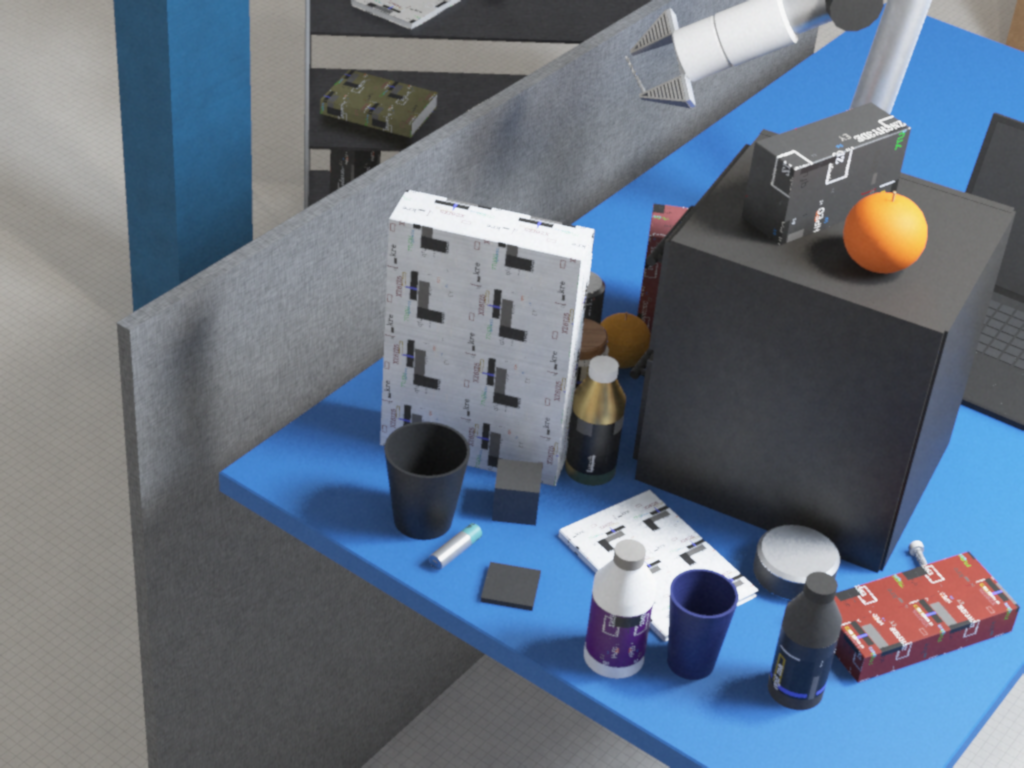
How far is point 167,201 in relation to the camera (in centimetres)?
344.0

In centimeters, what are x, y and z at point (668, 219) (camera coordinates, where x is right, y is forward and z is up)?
(18.1, 218.6, 19.0)

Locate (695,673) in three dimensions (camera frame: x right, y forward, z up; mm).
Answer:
(178, 1829, -280)

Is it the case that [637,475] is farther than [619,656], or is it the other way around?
[637,475]

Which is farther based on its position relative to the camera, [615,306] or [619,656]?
[615,306]

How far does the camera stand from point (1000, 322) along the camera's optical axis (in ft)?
7.61

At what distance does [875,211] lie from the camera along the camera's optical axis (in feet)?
5.92

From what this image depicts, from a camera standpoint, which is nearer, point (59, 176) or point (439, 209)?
point (439, 209)

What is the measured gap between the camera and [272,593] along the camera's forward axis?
246.1 cm

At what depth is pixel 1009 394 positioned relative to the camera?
7.246 ft

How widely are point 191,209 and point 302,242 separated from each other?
135.9 cm

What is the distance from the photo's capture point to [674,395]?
196.9cm

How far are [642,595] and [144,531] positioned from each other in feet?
2.19

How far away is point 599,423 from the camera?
1.99m

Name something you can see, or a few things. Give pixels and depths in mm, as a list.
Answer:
- bottle (620, 612): 1774 mm
- block (517, 492): 1964 mm

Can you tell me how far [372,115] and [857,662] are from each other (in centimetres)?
227.3

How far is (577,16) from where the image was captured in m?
3.78

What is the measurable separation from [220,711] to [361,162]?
175.4 cm
